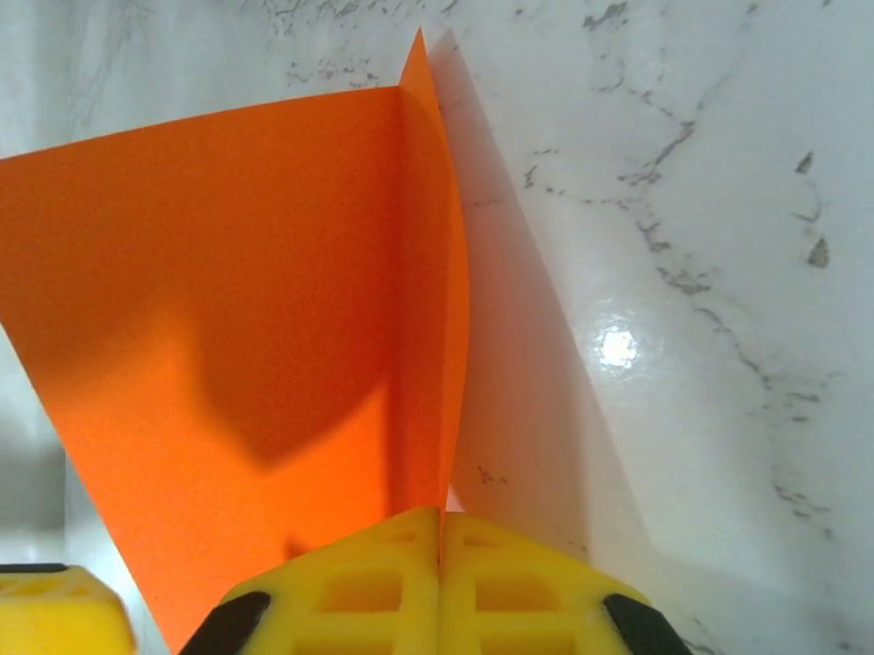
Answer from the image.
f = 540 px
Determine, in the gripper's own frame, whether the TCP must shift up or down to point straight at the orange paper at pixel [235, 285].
up
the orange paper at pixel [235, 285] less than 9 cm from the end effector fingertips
yes
